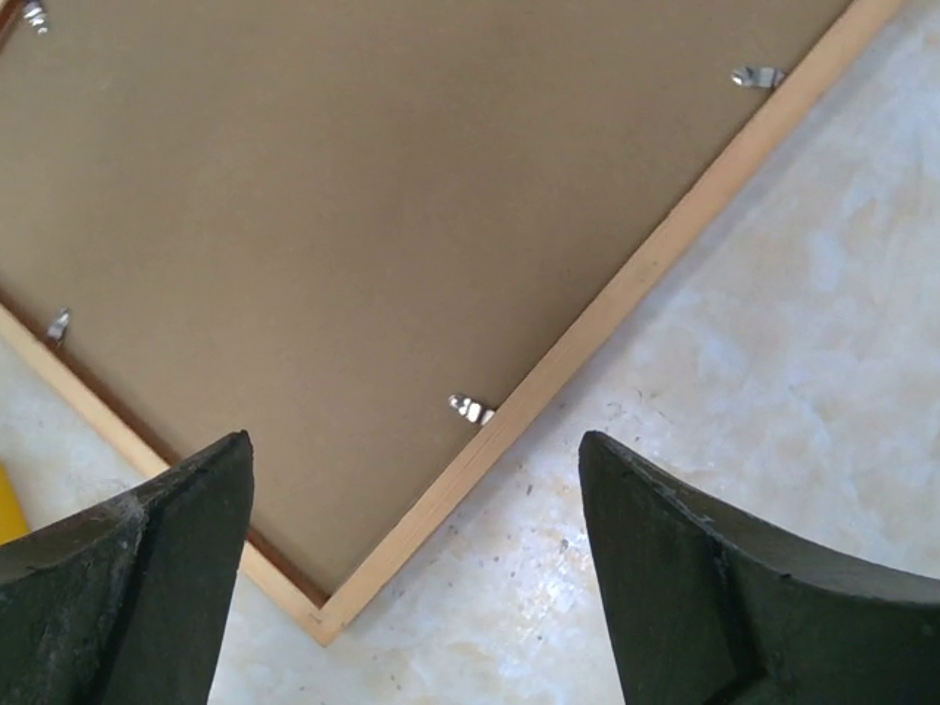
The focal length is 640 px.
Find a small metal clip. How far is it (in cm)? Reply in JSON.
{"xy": [751, 77], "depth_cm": 25.5}
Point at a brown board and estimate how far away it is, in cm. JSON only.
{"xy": [326, 197], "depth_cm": 29.0}
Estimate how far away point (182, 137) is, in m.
0.302
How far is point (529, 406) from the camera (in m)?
0.269
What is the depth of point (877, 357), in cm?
26.0
